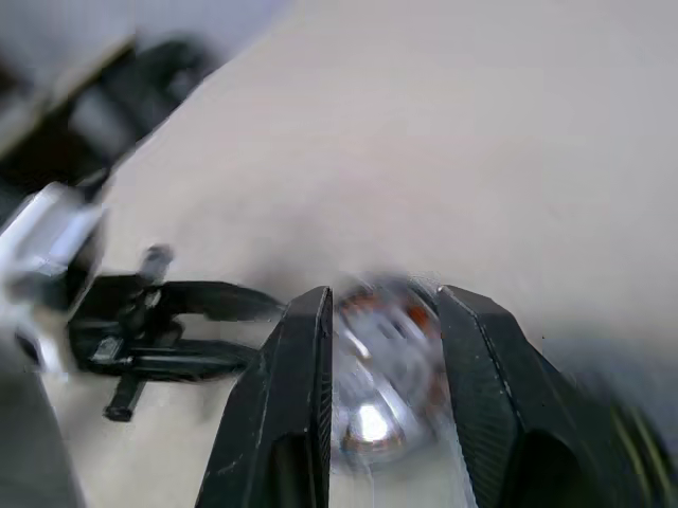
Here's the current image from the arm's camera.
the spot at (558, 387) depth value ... 6.3 cm
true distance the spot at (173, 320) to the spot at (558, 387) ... 22.0 cm
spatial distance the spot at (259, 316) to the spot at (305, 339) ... 17.4 cm
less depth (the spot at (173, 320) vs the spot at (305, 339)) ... the spot at (305, 339)
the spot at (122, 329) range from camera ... 19.9 cm
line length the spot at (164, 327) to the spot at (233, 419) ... 18.8 cm
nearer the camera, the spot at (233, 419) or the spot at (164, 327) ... the spot at (233, 419)
